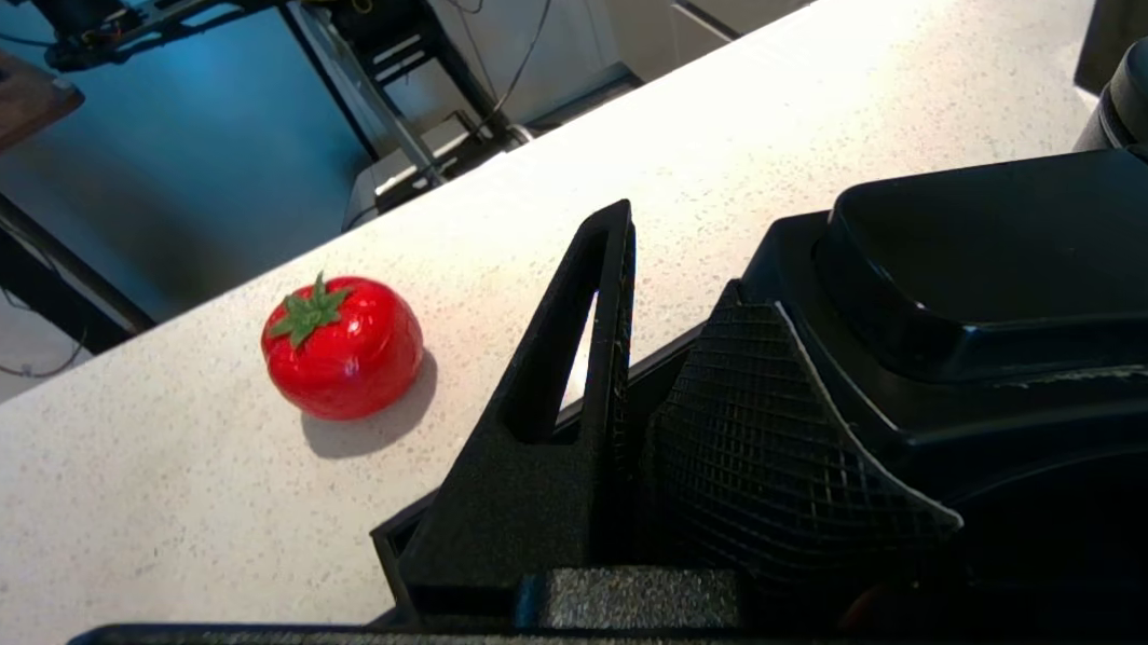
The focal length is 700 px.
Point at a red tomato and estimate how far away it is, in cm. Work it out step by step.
Location: (343, 335)
Endpoints: (301, 288), (385, 406)
Size in the image = sqrt((385 - 301)^2 + (406 - 288)^2) = 145 px
Physical size: about 7.9 cm
Depth = focal length * physical size / size in the image = 700 * 7.9 / 145 = 38.1 cm
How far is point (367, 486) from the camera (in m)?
0.37
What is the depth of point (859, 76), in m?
0.53
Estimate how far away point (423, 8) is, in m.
1.16
